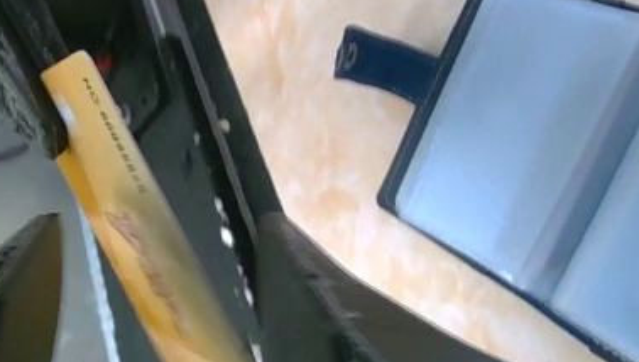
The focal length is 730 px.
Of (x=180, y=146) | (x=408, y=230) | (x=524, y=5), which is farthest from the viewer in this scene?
(x=180, y=146)

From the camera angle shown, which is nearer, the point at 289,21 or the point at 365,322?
the point at 365,322

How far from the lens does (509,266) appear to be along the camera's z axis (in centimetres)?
26.7

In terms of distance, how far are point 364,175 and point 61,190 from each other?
27.1 cm

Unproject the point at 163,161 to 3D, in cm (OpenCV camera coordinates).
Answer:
(-9.4, -1.1, 43.0)

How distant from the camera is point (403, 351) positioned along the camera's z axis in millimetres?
85

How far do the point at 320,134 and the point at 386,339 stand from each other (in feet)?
0.86

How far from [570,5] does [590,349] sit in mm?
112

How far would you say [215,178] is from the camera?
398 mm

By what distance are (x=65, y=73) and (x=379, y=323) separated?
9.1 cm

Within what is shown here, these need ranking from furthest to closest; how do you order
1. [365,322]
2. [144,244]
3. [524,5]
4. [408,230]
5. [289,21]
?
[289,21]
[408,230]
[524,5]
[144,244]
[365,322]

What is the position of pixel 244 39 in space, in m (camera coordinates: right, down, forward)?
(-0.042, -0.077, 0.395)

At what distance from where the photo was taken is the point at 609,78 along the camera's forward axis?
9.84 inches

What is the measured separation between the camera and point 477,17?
0.940 feet

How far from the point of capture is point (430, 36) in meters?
0.31

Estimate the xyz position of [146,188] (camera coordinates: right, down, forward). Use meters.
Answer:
(-0.036, 0.002, 0.150)

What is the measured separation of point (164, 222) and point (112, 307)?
1.003 feet

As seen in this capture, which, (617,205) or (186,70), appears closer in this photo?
(617,205)

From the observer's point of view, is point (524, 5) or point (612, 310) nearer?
point (612, 310)

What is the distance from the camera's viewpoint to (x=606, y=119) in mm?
250

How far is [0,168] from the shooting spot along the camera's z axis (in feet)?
1.94

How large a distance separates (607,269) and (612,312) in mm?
12

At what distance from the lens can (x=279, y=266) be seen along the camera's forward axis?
12.3 cm
